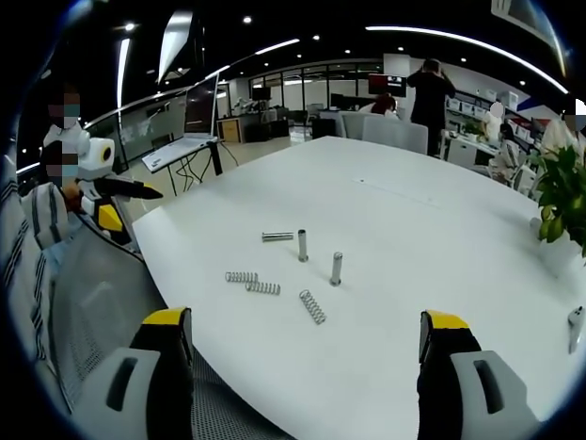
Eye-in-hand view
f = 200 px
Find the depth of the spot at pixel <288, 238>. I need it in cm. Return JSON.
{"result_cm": 38.4}

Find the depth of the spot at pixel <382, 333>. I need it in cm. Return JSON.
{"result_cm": 20.7}

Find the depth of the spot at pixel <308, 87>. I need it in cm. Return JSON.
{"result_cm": 509.8}

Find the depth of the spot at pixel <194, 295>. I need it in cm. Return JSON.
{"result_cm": 27.9}

